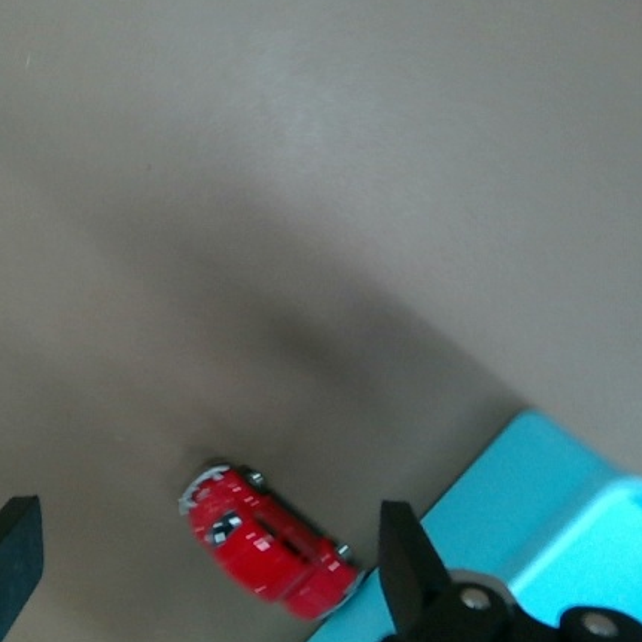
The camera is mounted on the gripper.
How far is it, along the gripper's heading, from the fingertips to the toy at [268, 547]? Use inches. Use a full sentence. The along-axis distance from the fingertips to the toy at [268, 547] works out to 5.4 inches.
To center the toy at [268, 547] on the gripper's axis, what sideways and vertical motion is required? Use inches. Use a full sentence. The sideways and vertical offset from the gripper's axis to the toy at [268, 547] is 0.8 inches right and 3.5 inches down.
